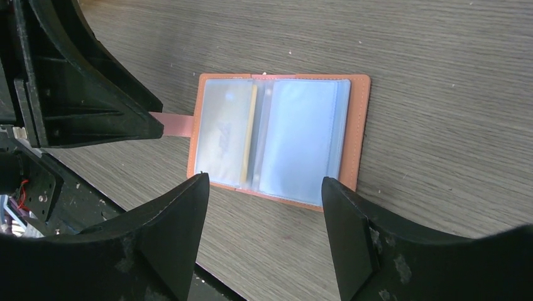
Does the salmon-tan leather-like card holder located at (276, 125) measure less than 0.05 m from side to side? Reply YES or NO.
NO.
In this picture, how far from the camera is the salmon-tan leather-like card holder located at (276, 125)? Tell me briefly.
Around 0.224 m.
